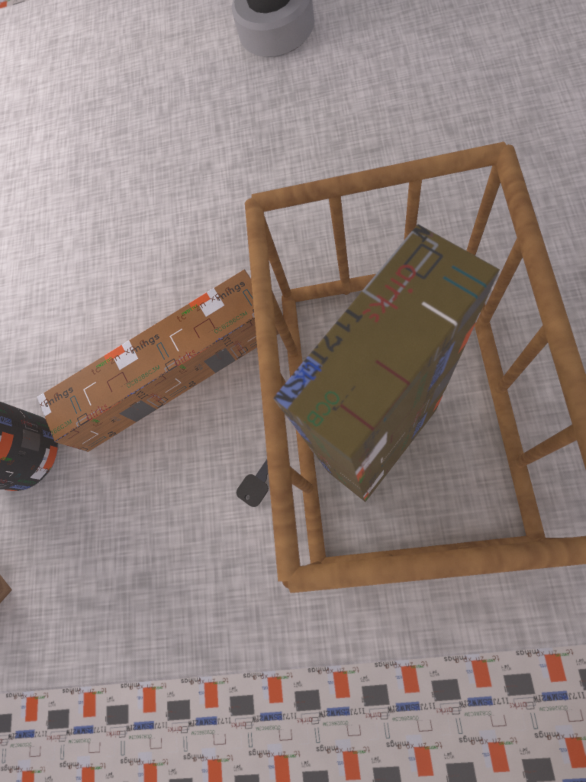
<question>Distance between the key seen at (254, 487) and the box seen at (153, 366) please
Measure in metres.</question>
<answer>about 0.120 m</answer>
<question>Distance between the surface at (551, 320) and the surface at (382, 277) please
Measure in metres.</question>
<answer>about 0.111 m</answer>
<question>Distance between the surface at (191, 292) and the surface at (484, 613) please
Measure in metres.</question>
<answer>about 0.343 m</answer>
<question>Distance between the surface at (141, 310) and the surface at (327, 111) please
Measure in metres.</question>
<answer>about 0.265 m</answer>
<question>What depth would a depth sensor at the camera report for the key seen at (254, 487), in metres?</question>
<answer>about 0.368 m</answer>
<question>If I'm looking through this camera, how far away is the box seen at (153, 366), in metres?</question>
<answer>about 0.365 m</answer>
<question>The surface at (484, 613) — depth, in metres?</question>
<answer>about 0.320 m</answer>
